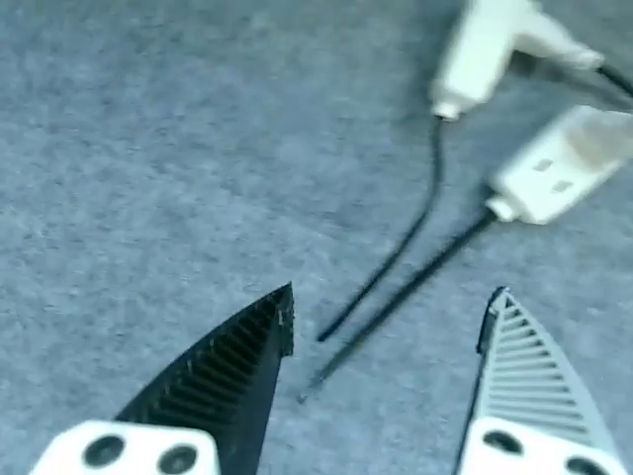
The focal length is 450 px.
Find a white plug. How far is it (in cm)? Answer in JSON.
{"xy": [584, 147], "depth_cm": 18.1}
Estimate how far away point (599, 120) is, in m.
0.172
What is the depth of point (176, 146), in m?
0.215
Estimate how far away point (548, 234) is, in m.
0.207
